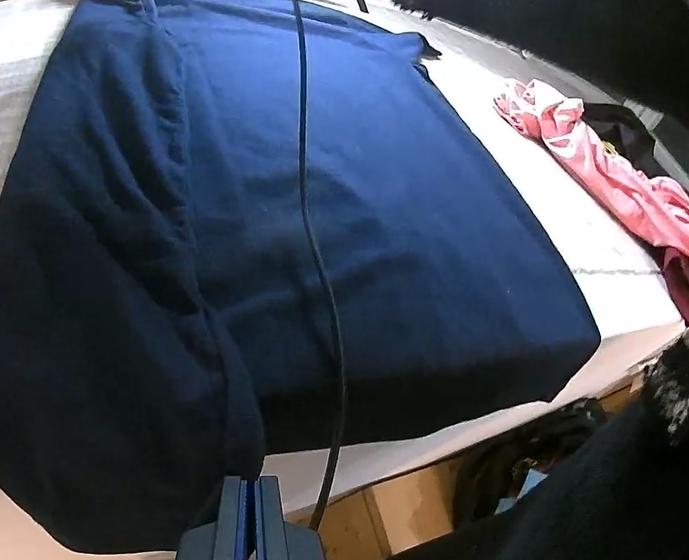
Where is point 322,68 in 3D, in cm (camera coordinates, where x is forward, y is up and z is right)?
(40.5, 20.6, -1.2)

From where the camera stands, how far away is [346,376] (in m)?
0.212

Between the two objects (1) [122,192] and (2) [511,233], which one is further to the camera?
(2) [511,233]

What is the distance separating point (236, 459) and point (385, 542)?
50.5cm

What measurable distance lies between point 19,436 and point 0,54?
1.195 feet

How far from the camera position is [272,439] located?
197 mm

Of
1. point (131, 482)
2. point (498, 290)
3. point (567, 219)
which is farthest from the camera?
point (567, 219)

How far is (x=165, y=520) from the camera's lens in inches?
5.94

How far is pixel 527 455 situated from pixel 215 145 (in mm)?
647

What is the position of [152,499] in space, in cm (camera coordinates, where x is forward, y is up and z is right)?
(14.9, -8.5, -7.3)

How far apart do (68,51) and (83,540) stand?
36.0 centimetres

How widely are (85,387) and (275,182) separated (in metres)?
0.165

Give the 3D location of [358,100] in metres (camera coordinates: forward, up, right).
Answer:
(0.383, 0.160, 0.018)

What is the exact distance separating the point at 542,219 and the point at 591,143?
199mm

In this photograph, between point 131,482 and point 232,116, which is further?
point 232,116

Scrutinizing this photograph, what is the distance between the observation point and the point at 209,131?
278 mm

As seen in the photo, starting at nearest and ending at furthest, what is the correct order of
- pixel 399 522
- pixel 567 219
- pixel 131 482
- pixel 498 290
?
pixel 131 482
pixel 498 290
pixel 567 219
pixel 399 522

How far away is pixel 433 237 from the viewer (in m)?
0.299

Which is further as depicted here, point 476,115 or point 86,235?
point 476,115

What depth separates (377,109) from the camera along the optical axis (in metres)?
0.387

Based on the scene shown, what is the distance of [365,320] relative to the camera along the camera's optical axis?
0.765 feet

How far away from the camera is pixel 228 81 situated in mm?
327

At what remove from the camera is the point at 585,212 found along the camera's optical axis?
1.475 feet
